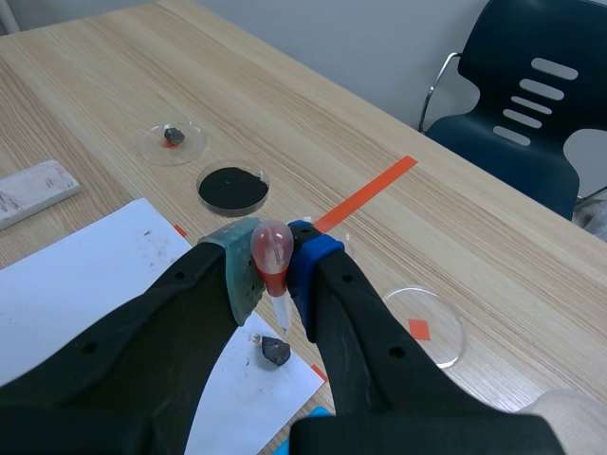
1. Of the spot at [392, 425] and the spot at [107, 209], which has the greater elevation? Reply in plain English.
Of the spot at [392, 425] and the spot at [107, 209], the spot at [392, 425] is higher.
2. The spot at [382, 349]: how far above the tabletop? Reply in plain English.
The spot at [382, 349] is 0.283 m above the tabletop.
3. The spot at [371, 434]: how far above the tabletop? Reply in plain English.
The spot at [371, 434] is 0.299 m above the tabletop.
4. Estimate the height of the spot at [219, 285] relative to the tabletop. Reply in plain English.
Measured up from the tabletop, the spot at [219, 285] is at 0.260 m.
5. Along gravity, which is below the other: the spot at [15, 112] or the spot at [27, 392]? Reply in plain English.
The one that's lower is the spot at [15, 112].
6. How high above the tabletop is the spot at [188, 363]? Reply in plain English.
The spot at [188, 363] is 0.261 m above the tabletop.
